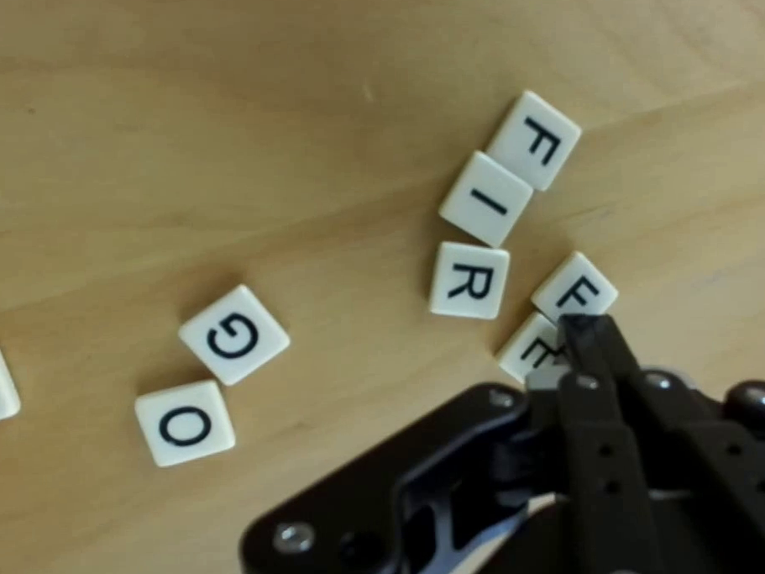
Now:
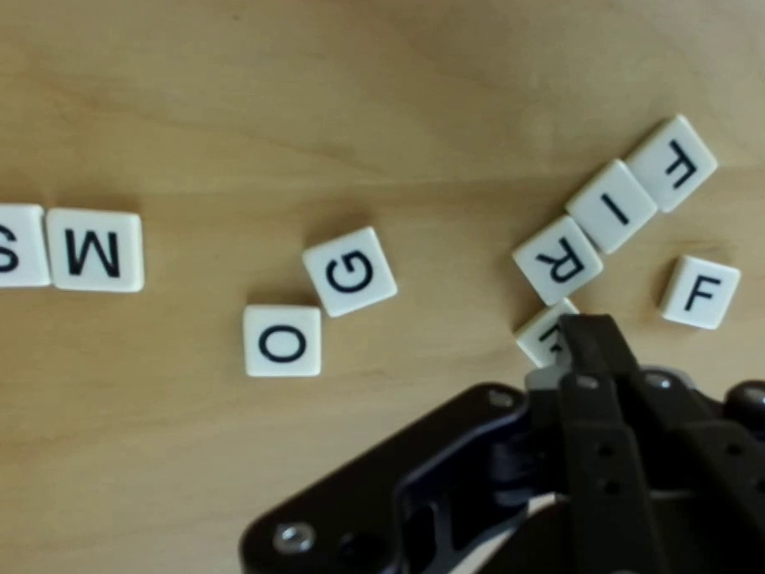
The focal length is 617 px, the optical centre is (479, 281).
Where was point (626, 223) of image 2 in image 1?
[505, 212]
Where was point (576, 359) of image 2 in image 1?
on the gripper
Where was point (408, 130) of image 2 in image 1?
[251, 178]
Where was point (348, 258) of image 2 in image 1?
[226, 323]
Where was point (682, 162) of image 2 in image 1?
[543, 137]
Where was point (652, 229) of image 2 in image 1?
[534, 211]
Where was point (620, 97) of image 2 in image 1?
[463, 88]
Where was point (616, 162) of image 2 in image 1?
[477, 155]
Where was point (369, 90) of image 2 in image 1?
[197, 148]
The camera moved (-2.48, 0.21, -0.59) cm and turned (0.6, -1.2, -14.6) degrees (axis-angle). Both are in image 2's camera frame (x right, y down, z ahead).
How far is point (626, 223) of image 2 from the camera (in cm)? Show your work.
In image 1: (505, 212)
Lens distortion: small
Corrected for the turn = (505, 212) rotated by (-0.6, 1.2, 14.6) degrees = (534, 229)
Disparity in x = 534 - 626 = -92 px
Pixels from centre = 534 - 479 = 55 px
Depth = (focal length * move right - pixels from centre * move ahead) / disparity = (617 * (-2.48) - 55 * (-0.59)) / (-92) = (-1530.16 - (-32.45)) / (-92) = -1497.71 / (-92) = 16.3 cm
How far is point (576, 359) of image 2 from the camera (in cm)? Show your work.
In image 1: it moves with the camera, so can't triangulate
Depth: about 14.2 cm
